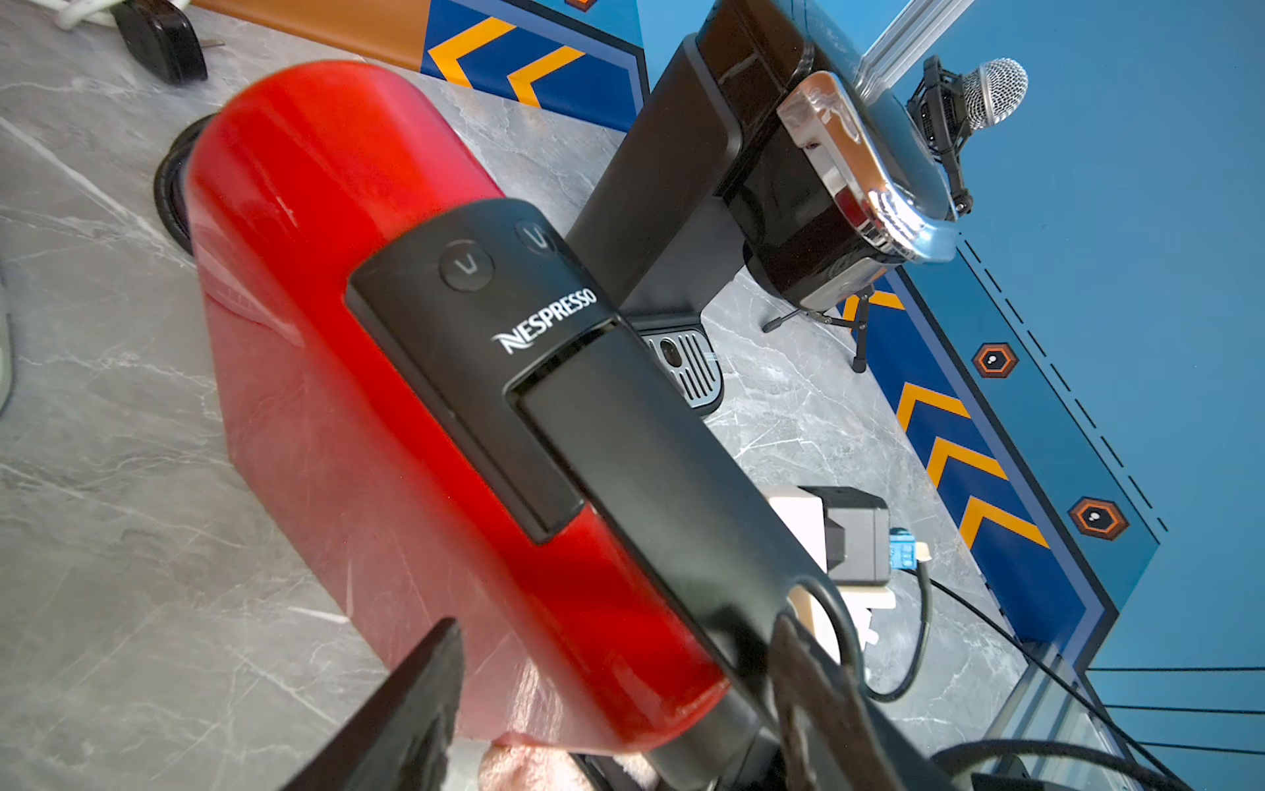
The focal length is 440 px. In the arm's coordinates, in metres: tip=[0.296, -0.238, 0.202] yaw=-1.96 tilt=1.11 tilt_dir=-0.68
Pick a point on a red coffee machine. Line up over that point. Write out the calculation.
Red coffee machine: pixel (383, 341)
Where the gripper would land: (600, 642)
Gap right in the picture ≈ -0.059 m
Gap up in the picture ≈ 0.052 m
Picture right, in the arm's axes = (cos(yaw), sin(yaw)) = (cos(-1.96), sin(-1.96)) = (-0.379, -0.925)
Picture up, in the arm's axes = (-sin(yaw), cos(yaw)) = (0.925, -0.379)
Move = gap right * picture right + gap up * picture up = -0.059 * (-0.379, -0.925) + 0.052 * (0.925, -0.379) = (0.070, 0.035) m
Target = tip + move = (0.296, -0.238) + (0.070, 0.035) = (0.366, -0.203) m
Distance to move = sqrt(0.070^2 + 0.035^2) = 0.078 m
Lined up before the move (within 0.02 m)? 0.078 >= 0.02, so no
